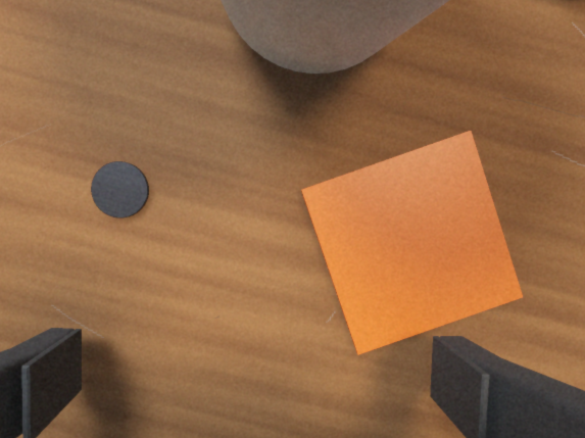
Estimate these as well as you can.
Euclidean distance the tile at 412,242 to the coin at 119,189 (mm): 97
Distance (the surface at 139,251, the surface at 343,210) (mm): 69
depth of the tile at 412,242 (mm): 131
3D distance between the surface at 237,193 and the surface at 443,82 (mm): 77
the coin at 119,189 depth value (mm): 122
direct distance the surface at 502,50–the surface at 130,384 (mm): 166
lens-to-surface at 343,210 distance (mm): 129
